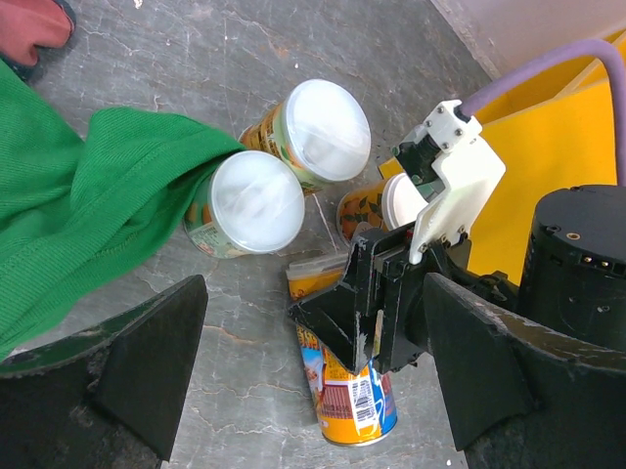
If the image were rotated a full 360 degrees, which side would the green cloth located at (90, 207) be on, left or right?
Left.
Should the camera pan right to bring the green cloth located at (90, 207) to the centre of the shot?
No.
